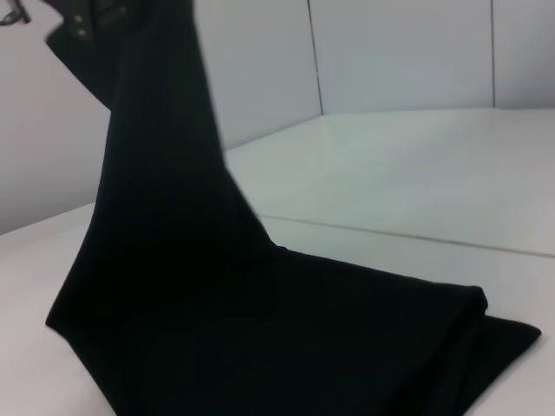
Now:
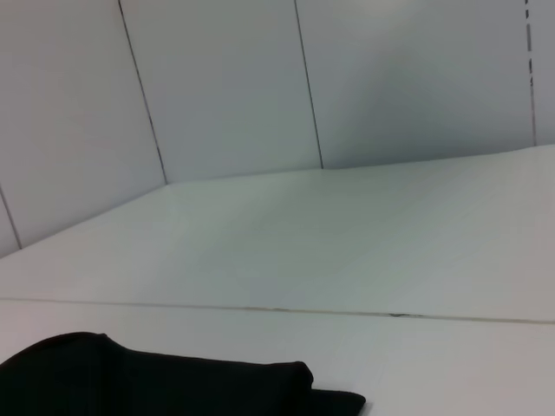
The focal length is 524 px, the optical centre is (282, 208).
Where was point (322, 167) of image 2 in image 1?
[494, 106]
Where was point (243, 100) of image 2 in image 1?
[413, 29]
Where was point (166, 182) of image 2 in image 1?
[322, 113]
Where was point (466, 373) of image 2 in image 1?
out of view
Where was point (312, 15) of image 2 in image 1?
out of view
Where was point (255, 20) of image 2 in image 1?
out of view
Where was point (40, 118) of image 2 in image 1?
[216, 40]
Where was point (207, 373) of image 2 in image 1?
[372, 285]
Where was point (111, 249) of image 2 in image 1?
[272, 169]
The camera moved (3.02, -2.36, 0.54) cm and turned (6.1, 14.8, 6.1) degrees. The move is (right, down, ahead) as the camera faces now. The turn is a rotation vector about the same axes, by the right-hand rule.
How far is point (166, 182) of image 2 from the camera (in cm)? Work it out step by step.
In image 1: (322, 113)
Lens distortion: small
With the camera's turn undone = (322, 113) rotated by (-6.1, -14.8, -6.1) degrees = (179, 172)
Disparity in x = 179 - 166 = 13 px
Pixels from centre = 179 - 282 = -103 px
Depth = (focal length * move right - pixels from centre * move ahead) / disparity = (524 * 3.02 - (-103) * 0.54) / 13 = (1582.48 - (-55.62)) / 13 = 1638.1 / 13 = 126.0 cm
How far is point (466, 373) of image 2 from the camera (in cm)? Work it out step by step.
In image 1: out of view, so can't triangulate
Estimated depth: about 35.1 cm
